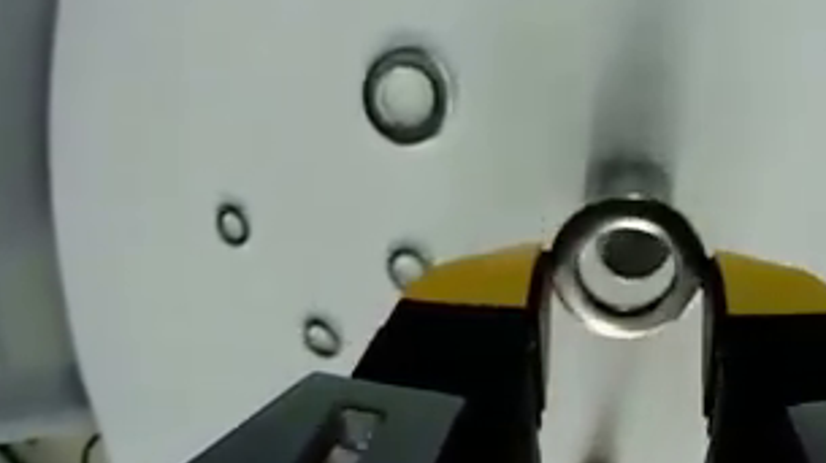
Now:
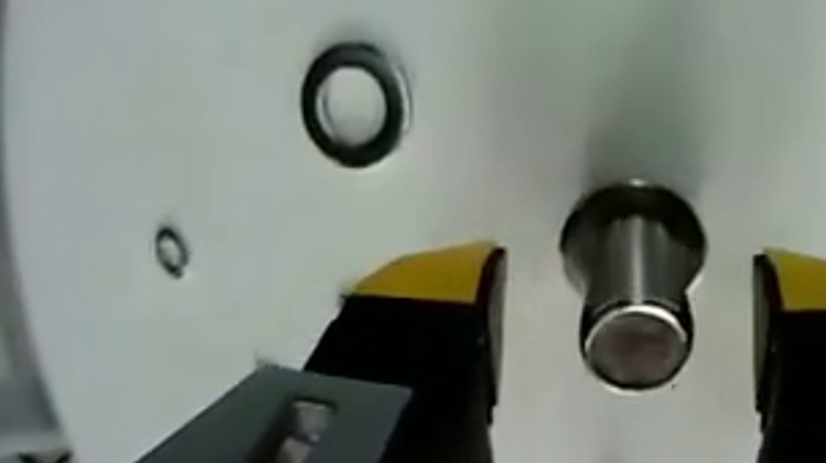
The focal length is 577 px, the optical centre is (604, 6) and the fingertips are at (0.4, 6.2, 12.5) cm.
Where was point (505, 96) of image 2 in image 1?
[529, 86]
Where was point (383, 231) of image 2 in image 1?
[429, 199]
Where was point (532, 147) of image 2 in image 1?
[551, 126]
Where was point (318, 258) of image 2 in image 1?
[371, 222]
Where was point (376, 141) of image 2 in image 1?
[425, 123]
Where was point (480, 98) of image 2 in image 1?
[510, 89]
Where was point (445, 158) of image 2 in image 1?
[482, 136]
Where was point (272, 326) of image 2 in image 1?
[326, 284]
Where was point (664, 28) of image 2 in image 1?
[652, 34]
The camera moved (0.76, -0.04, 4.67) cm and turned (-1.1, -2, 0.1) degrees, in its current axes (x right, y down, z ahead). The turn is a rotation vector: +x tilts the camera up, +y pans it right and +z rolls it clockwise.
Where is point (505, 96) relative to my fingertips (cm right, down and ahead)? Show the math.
In image 1: (529, 86)
Lens distortion: small
Without the rotation = (529, 86) rotated by (1.1, 2, -0.1) degrees = (550, 75)
Shift in x = 550 − 505 = 45 px
Pixels from centre = 550 − 604 = -54 px
Depth = (focal length × move right − pixels from centre × move ahead) / shift = (577 × 0.76 − (-54) × 4.67) / 45 = (438.52 − (-252.18)) / 45 = 690.7 / 45 = 15.3 cm
Right of the camera = (x − centre x) × depth / focal length = (505 − 604) × 15.3 / 577 = -2.6 cm
Down from the camera = (y − centre y) × depth / focal length = (96 − 6) × 15.3 / 577 = 2.4 cm
From the fingertips = (right, down, depth) − fingertips = (-2.6, 2.4, 15.3) − (0.4, 6.2, 12.5) = (-3.0, -3.8, 2.8) cm
Would closing now pinch that exact spot? no
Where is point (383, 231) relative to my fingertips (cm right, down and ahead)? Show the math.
In image 1: (429, 199)
Lens distortion: too large to triangulate
Depth by eye ≈ 14.6 cm
Right of the camera ≈ -6.3 cm
Down from the camera ≈ 6.4 cm
From the fingertips = (right, down, depth) − fingertips = (-6.3, 6.4, 14.6) − (0.4, 6.2, 12.5) = (-6.7, 0.2, 2.1) cm
Would closing now pinch that exact spot? no
